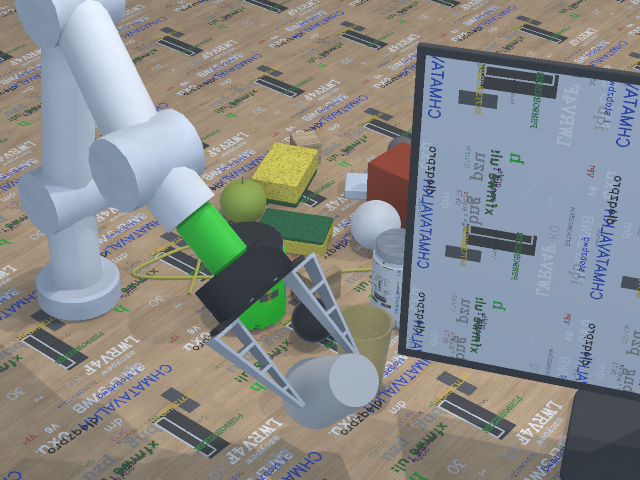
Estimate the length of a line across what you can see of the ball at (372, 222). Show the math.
Physical size ~ 6.6 cm
Edge pixels: (354, 237), (392, 206)
Size in pixels = sqrt((392 - 354)**2 + (237 - 206)**2) = 49 px
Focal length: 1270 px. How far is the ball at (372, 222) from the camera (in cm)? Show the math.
Distance = focal length * physical size / size in pixels = 1270 * 6.6 / 49 = 171.1 cm
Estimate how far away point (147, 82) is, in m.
2.081
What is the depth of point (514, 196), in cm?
125.4
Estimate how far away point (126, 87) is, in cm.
126.8
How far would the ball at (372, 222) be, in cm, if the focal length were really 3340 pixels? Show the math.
Distance = focal length * physical size / size in pixels = 3340 * 6.6 / 49 = 449.9 cm
